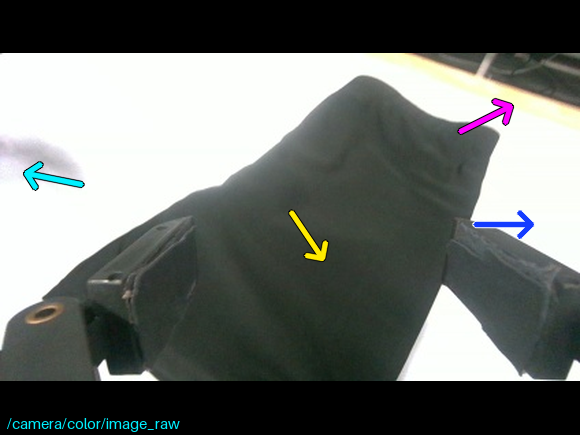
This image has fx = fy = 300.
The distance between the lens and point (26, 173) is 11 inches.
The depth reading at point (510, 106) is 15 inches.
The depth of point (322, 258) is 9 inches.
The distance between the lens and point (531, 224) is 9 inches.
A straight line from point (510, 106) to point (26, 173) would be 22 inches long.
